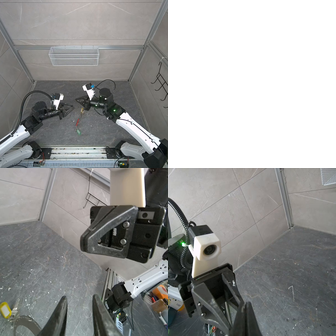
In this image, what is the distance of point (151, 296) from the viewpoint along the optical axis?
0.78m

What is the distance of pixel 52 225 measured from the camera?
837mm

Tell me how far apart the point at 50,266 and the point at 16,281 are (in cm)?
16.6

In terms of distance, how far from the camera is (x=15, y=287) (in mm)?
355

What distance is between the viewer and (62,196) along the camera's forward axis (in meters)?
0.72

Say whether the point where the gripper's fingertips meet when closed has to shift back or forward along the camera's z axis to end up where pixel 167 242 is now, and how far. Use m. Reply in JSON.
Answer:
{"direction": "forward", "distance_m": 0.102}

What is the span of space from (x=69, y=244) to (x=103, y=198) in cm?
39.6

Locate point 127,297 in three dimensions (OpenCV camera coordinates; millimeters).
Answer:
(190, 184, 425)

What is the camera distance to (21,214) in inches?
25.49

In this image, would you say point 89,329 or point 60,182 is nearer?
point 89,329

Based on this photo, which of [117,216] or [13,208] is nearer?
[117,216]

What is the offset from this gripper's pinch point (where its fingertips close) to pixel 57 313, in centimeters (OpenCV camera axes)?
(-1.5, -0.4, -2.6)

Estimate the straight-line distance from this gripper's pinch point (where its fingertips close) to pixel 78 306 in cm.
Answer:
38.1

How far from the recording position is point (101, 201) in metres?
0.64

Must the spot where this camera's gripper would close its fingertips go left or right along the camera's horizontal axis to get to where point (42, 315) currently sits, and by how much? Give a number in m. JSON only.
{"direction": "left", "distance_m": 0.146}

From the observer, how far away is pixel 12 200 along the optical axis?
0.54m

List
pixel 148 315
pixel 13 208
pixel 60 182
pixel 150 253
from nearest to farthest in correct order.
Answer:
pixel 150 253
pixel 13 208
pixel 148 315
pixel 60 182

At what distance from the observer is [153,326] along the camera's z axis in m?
0.57

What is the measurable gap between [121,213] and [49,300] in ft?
1.32

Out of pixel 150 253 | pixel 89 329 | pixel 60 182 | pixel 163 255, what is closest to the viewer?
pixel 150 253

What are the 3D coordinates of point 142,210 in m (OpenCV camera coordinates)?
(0.075, -0.050, 0.121)

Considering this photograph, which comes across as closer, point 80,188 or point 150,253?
point 150,253

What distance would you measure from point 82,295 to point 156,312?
0.56 meters

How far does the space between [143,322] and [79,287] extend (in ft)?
1.32

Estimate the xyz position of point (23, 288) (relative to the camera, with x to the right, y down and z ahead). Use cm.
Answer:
(-23.9, 13.4, 36.4)

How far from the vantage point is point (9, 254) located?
1.433 ft

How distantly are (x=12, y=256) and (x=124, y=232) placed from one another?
1.658ft
